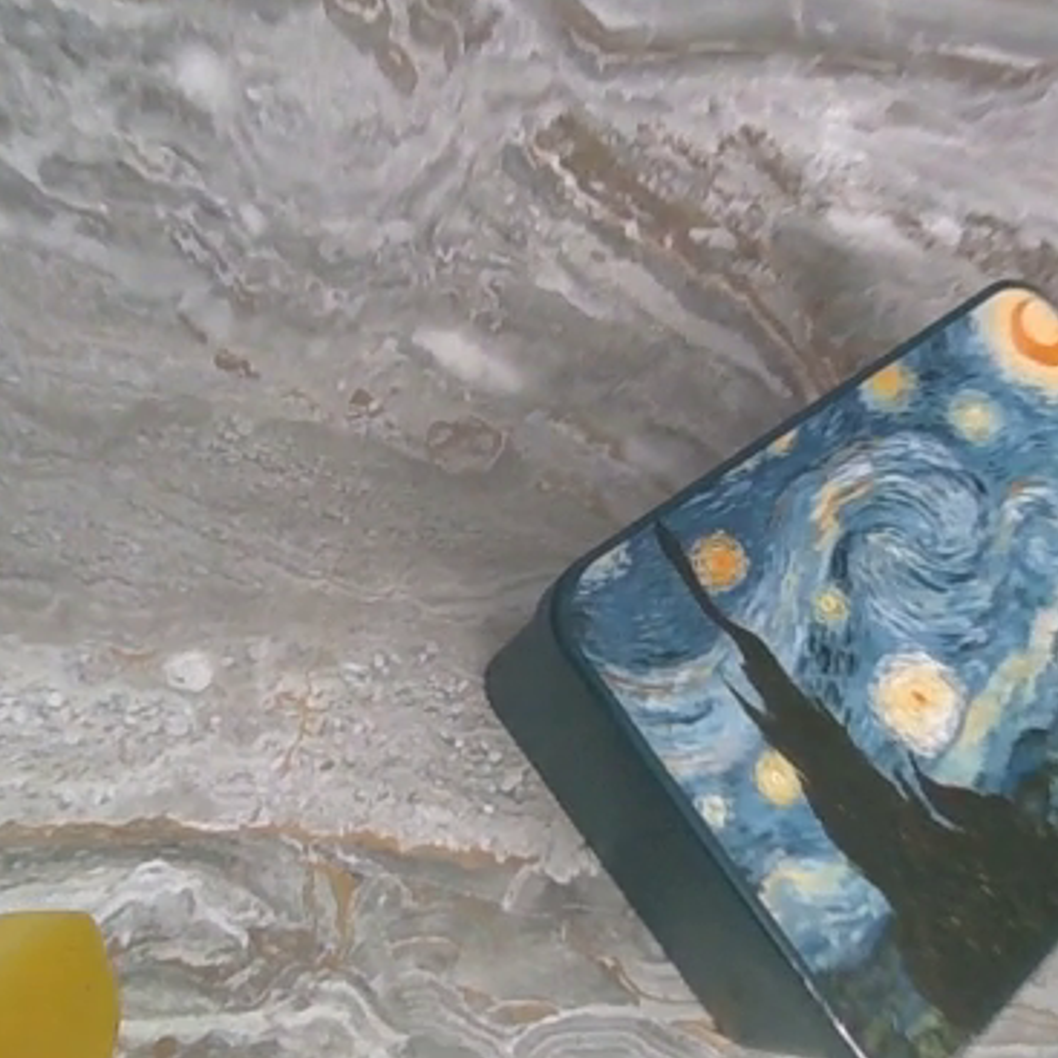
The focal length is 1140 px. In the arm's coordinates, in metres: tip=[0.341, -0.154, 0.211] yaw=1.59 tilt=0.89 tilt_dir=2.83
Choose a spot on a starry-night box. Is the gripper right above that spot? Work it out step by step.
Starry-night box: pixel (918, 693)
Where the gripper would land: (370, 993)
Gap right in the image: about 0.105 m
Gap up in the image: about 0.063 m
Image right, in the arm's axes = (cos(yaw), sin(yaw)) = (cos(1.59), sin(1.59)) = (-0.019, 1.000)
Image up, in the arm's axes = (-sin(yaw), cos(yaw)) = (-1.000, -0.019)
Move = gap right * image right + gap up * image up = 0.105 * (-0.019, 1.000) + 0.063 * (-1.000, -0.019) = (-0.065, 0.104) m
Goal = tip + move = (0.341, -0.154) + (-0.065, 0.104) = (0.276, -0.050) m
Distance to move = sqrt((-0.065)^2 + 0.104^2) = 0.123 m
Lined up (within 0.02 m)? 0.123 >= 0.02, so no
